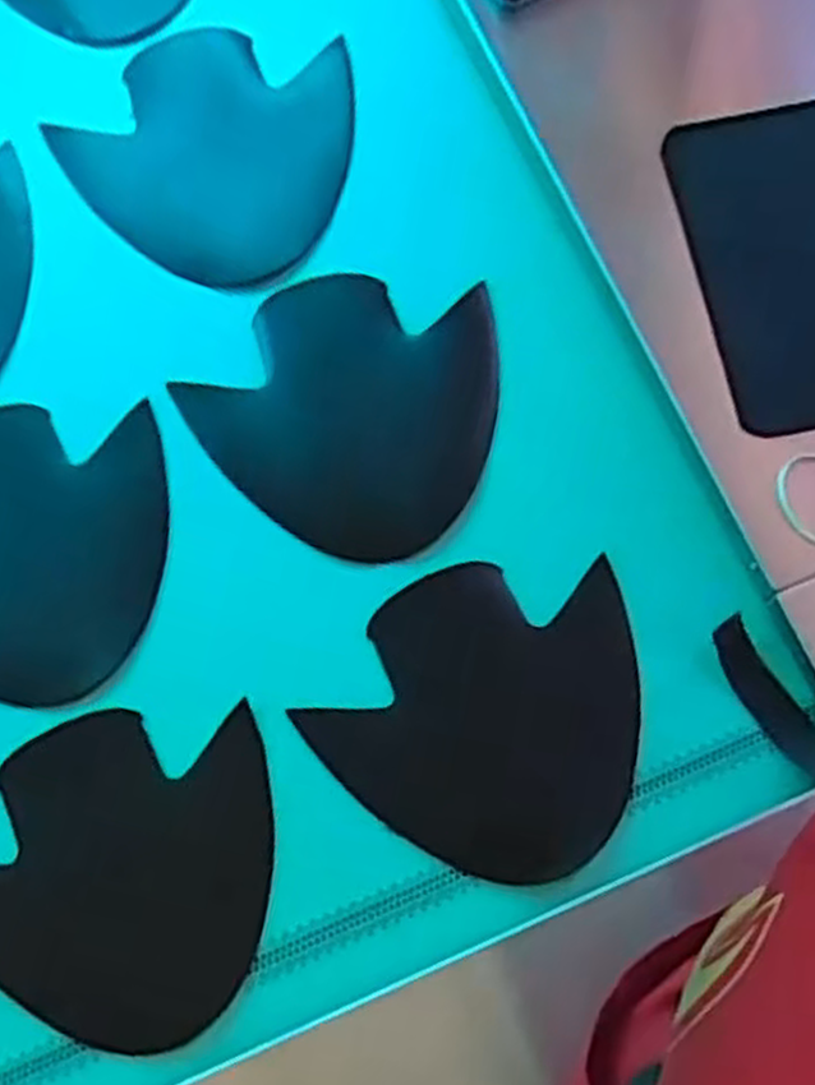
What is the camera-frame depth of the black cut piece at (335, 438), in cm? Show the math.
Edge pixels: (170, 396), (500, 396)
Real size parallel to the image plane ≈ 20.2 cm
Size in the image = 500 - 170 = 330 px
Focal length ≈ 1020 px
Distance from the camera = focal length × real size / size in the image = 1020 × 20.2 / 330 = 62.4 cm
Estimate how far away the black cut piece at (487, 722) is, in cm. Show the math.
Edge pixels: (290, 720), (640, 720)
Real size parallel to the image plane ≈ 20.2 cm
Size in the image = 640 - 290 = 350 px
Distance from the camera = focal length × real size / size in the image = 1020 × 20.2 / 350 = 58.9 cm
